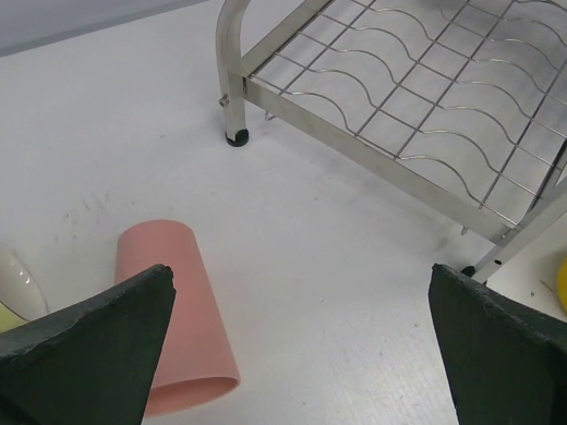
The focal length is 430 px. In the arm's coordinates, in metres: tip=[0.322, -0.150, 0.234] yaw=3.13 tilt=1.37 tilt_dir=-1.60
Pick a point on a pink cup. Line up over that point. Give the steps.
Pink cup: at (196, 369)
Going straight down, the gripper lands at: (291, 371)
Error right in the image ~ -0.061 m
Error up in the image ~ -0.011 m
Image right, in the arm's axes = (cos(yaw), sin(yaw)) = (cos(3.13), sin(3.13)) = (-1.000, 0.012)
Image up, in the arm's axes = (-sin(yaw), cos(yaw)) = (-0.012, -1.000)
Move = error right * image right + error up * image up = -0.061 * (-1.000, 0.012) + (-0.011) * (-0.012, -1.000) = (0.061, 0.010) m
Target = tip + move = (0.322, -0.150) + (0.061, 0.010) = (0.383, -0.140) m
Distance to move = sqrt(0.061**2 + 0.010**2) = 0.062 m
Already lined up (within 0.02 m)? 0.062 >= 0.02, so no
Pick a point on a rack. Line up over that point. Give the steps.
Rack: at (460, 86)
Going straight down, the gripper lands at: (291, 371)
Error right in the image ~ 0.183 m
Error up in the image ~ 0.304 m
Image right, in the arm's axes = (cos(yaw), sin(yaw)) = (cos(3.13), sin(3.13)) = (-1.000, 0.012)
Image up, in the arm's axes = (-sin(yaw), cos(yaw)) = (-0.012, -1.000)
Move = error right * image right + error up * image up = 0.183 * (-1.000, 0.012) + 0.304 * (-0.012, -1.000) = (-0.187, -0.302) m
Target = tip + move = (0.322, -0.150) + (-0.187, -0.302) = (0.135, -0.452) m
Distance to move = sqrt((-0.187)**2 + (-0.302)**2) = 0.355 m
Already lined up (within 0.02 m)? 0.355 >= 0.02, so no
